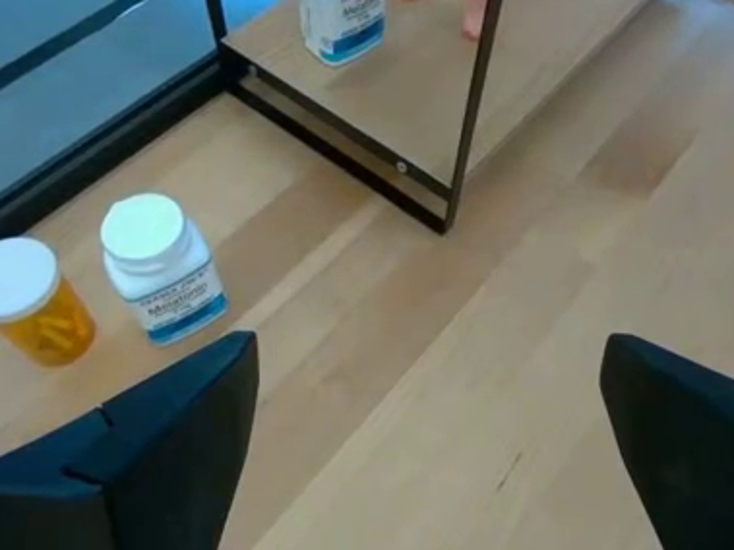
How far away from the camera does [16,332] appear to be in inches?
12.19

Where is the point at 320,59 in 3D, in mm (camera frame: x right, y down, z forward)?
(-31, -143, 410)

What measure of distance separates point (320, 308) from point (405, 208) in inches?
3.53

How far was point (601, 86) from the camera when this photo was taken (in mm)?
473

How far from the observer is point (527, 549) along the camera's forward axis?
0.304 meters

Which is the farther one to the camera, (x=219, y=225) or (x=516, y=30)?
(x=516, y=30)

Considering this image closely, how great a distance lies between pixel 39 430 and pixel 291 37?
289 millimetres

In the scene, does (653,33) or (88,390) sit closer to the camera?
(88,390)

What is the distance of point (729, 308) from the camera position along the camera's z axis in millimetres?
375

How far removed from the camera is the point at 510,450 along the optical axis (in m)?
0.329

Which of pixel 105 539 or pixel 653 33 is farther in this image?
pixel 653 33

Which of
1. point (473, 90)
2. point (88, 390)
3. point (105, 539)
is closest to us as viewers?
point (105, 539)

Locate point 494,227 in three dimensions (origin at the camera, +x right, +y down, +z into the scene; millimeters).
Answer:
(82, -31, 403)

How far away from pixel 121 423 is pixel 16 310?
10.18 inches

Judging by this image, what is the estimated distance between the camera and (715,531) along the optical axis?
0.077m

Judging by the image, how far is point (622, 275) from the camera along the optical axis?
0.386m

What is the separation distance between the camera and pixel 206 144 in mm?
436

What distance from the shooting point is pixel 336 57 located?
1.336 ft

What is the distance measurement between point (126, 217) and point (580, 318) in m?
0.257

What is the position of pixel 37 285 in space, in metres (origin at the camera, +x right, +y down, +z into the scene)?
(-0.157, 0.005, 0.299)

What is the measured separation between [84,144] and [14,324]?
15.4 cm

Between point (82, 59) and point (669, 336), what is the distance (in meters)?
1.710

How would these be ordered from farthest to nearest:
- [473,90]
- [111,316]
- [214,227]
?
1. [214,227]
2. [111,316]
3. [473,90]
